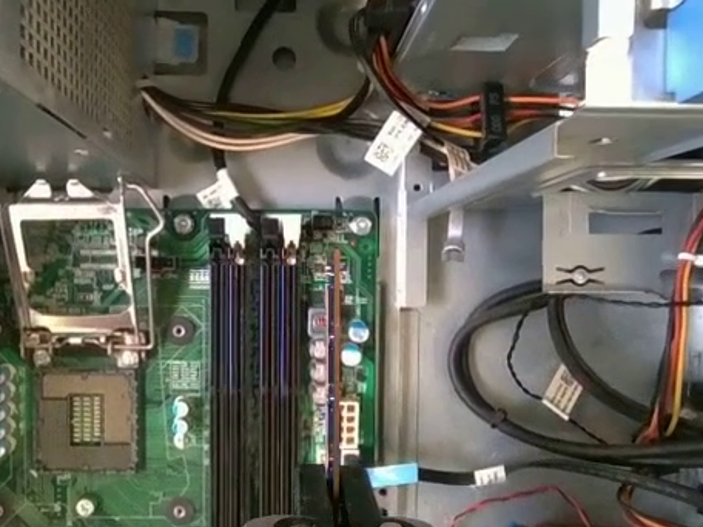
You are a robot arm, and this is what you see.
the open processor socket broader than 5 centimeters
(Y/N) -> N
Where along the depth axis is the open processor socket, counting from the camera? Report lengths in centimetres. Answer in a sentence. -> It's roughly 24.8 centimeters from the lens.
